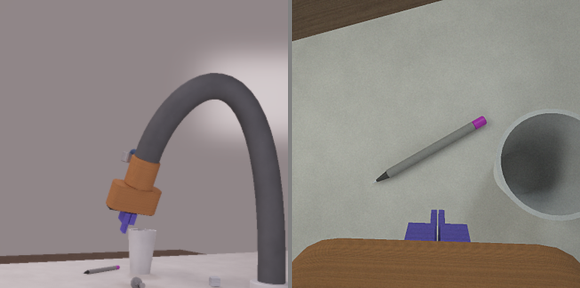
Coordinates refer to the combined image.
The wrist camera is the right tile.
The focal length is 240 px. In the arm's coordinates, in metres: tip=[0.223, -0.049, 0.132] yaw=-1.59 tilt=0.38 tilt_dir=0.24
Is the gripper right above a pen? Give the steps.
Pen: pixel (433, 148)
Where the gripper would land: (447, 208)
Offset right in the picture ≈ -0.015 m
Offset up in the picture ≈ 0.063 m
Picture right, in the arm's axes = (cos(yaw), sin(yaw)) = (cos(-1.59), sin(-1.59)) = (-0.019, -1.000)
Picture up, in the arm's axes = (-sin(yaw), cos(yaw)) = (1.000, -0.019)
Move = offset right × picture right + offset up × picture up = -0.015 × (-0.019, -1.000) + 0.063 × (1.000, -0.019) = (0.063, 0.014) m
New position = tip + move = (0.223, -0.049) + (0.063, 0.014) = (0.286, -0.035) m
Length of the move = √(0.063² + 0.014²) = 0.065 m
Lined up (within 0.02 m)? 0.065 ≥ 0.02, so no
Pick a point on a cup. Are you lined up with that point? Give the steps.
Cup: pixel (554, 164)
Where the gripper would land: (447, 208)
Offset right in the picture ≈ 0.096 m
Offset up in the picture ≈ 0.044 m
Picture right, in the arm's axes = (cos(yaw), sin(yaw)) = (cos(-1.59), sin(-1.59)) = (-0.019, -1.000)
Picture up, in the arm's axes = (-sin(yaw), cos(yaw)) = (1.000, -0.019)
Move = offset right × picture right + offset up × picture up = 0.096 × (-0.019, -1.000) + 0.044 × (1.000, -0.019) = (0.042, -0.097) m
New position = tip + move = (0.223, -0.049) + (0.042, -0.097) = (0.265, -0.146) m
Length of the move = √(0.042² + (-0.097)²) = 0.106 m
Lined up (within 0.02 m)? 0.106 ≥ 0.02, so no
